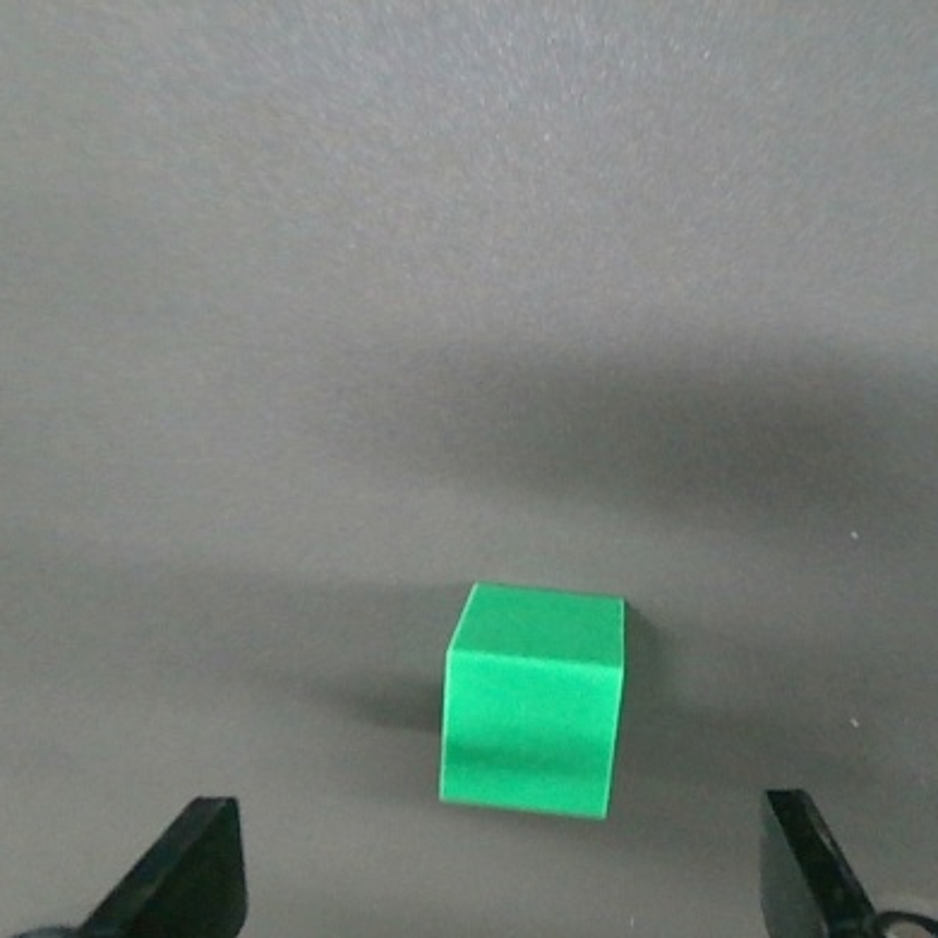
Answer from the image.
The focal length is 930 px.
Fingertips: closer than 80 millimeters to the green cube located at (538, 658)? yes
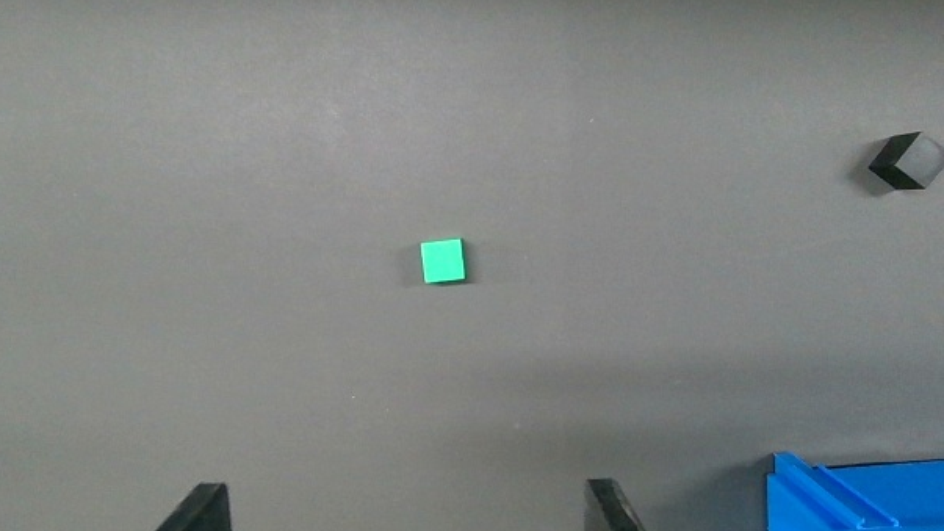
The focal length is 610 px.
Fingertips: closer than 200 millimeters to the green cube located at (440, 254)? no
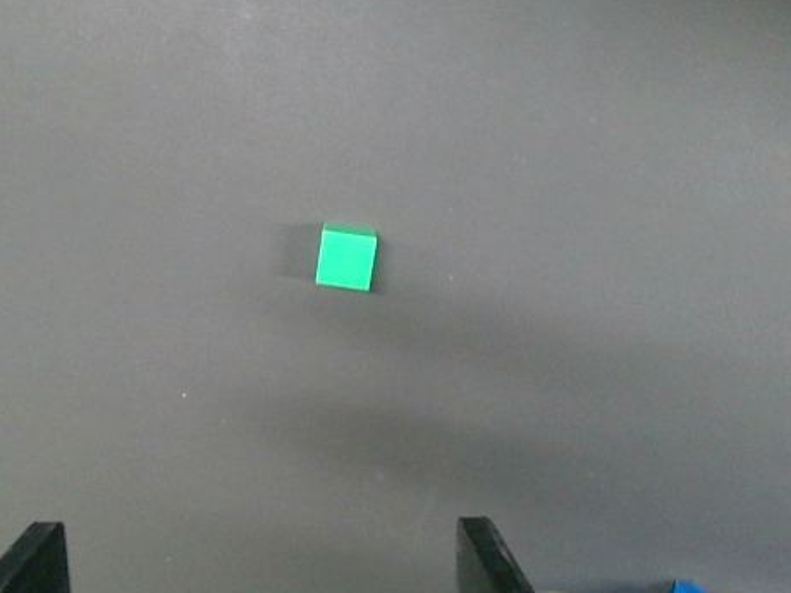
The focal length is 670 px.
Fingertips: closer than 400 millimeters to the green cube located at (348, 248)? yes
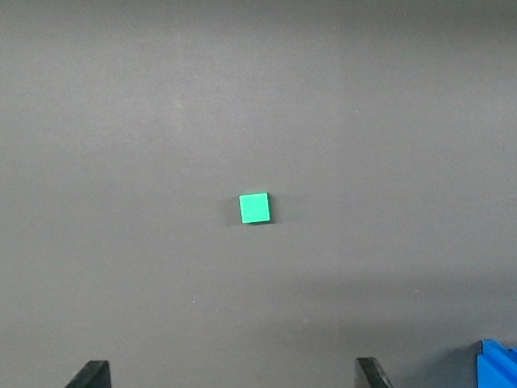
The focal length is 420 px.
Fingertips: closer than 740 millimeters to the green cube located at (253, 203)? yes
